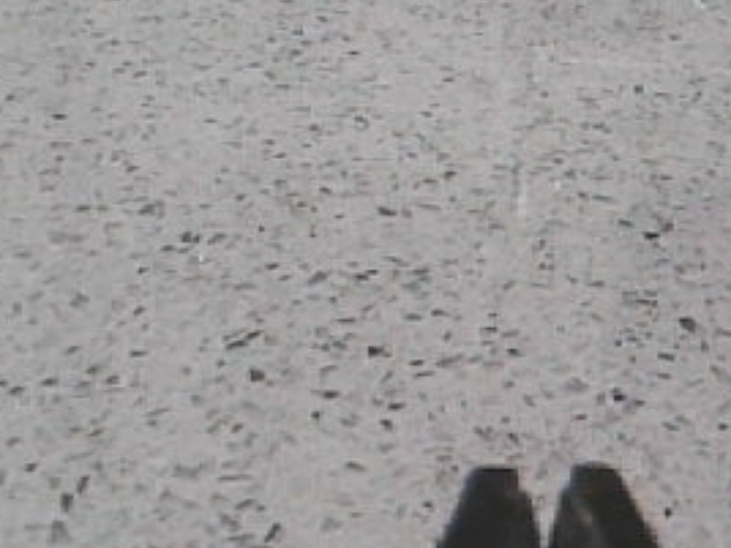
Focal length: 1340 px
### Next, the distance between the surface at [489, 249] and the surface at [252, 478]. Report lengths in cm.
~5.9 cm

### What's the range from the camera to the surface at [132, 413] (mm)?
I'd say 192 mm.

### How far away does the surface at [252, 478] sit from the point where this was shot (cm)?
I'd estimate 18.3 cm.

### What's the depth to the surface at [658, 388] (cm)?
Estimated at 19.5 cm.

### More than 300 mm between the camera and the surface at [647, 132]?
No

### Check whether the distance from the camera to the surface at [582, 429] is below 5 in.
No

